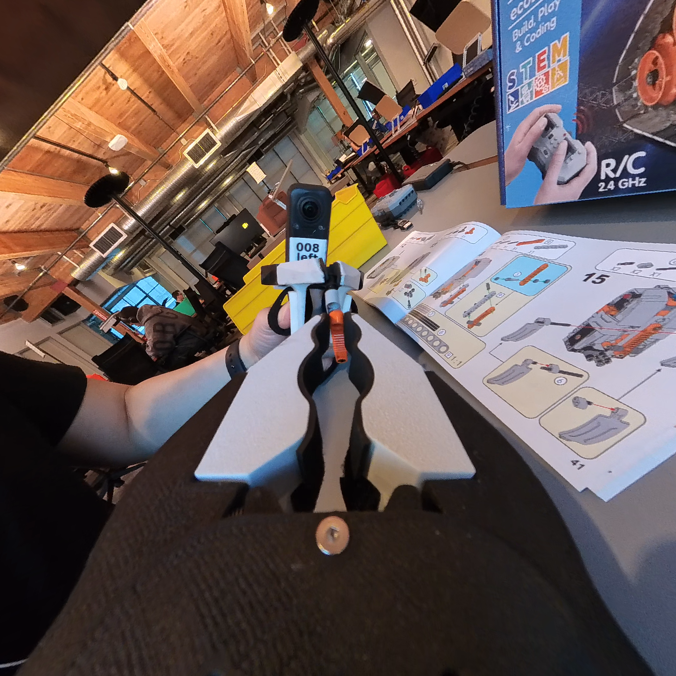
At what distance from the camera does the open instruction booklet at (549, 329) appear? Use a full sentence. The camera is separated from the open instruction booklet at (549, 329) by 15.8 cm.
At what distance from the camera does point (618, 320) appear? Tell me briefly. The camera is separated from point (618, 320) by 13.7 cm.
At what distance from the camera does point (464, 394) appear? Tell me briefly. The camera is separated from point (464, 394) by 16.7 cm.
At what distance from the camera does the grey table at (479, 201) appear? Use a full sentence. The camera is separated from the grey table at (479, 201) by 34.8 cm.
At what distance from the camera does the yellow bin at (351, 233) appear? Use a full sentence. The camera is separated from the yellow bin at (351, 233) by 44.5 cm.
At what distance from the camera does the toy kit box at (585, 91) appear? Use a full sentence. The camera is separated from the toy kit box at (585, 91) by 16.2 cm.
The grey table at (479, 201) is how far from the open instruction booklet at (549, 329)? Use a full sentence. Going straight from the open instruction booklet at (549, 329) to the grey table at (479, 201) covers 25.7 cm.
